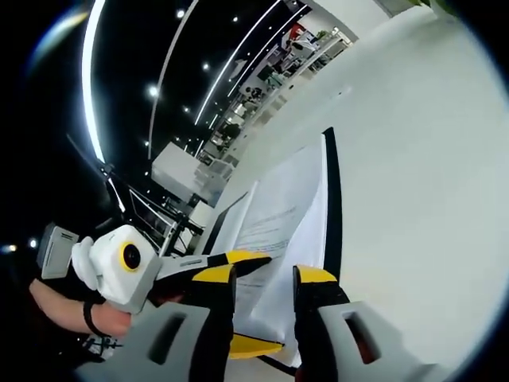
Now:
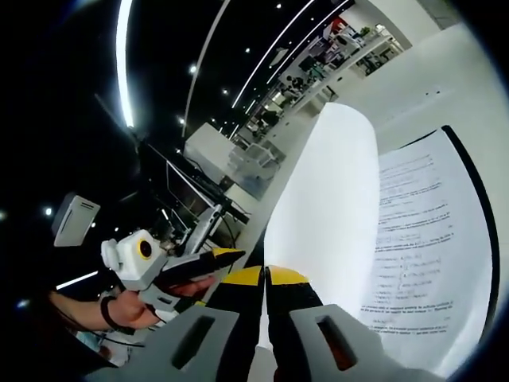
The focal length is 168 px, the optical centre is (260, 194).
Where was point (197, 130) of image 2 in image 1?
[162, 151]
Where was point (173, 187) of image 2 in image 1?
[139, 211]
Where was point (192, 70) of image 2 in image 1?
[153, 93]
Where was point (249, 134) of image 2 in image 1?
[214, 148]
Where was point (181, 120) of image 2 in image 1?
[146, 142]
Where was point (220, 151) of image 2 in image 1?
[186, 170]
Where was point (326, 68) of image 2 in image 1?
[281, 76]
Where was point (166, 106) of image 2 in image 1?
[131, 130]
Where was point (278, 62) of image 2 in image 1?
[238, 74]
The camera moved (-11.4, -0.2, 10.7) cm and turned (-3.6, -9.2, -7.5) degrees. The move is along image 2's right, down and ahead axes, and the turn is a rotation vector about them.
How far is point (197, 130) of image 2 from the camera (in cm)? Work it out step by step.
In image 1: (162, 151)
Lens distortion: too large to triangulate
Estimated depth ≈ 450.8 cm
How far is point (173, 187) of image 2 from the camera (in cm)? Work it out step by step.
In image 1: (139, 211)
Lens distortion: too large to triangulate
Estimated depth ≈ 67.9 cm
